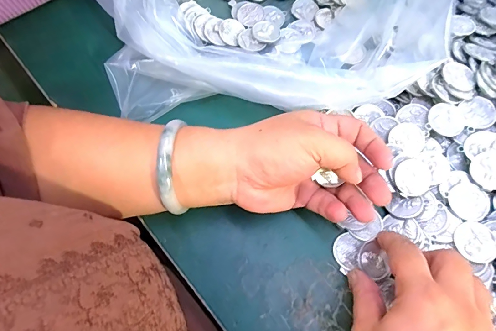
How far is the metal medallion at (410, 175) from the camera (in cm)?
28.2
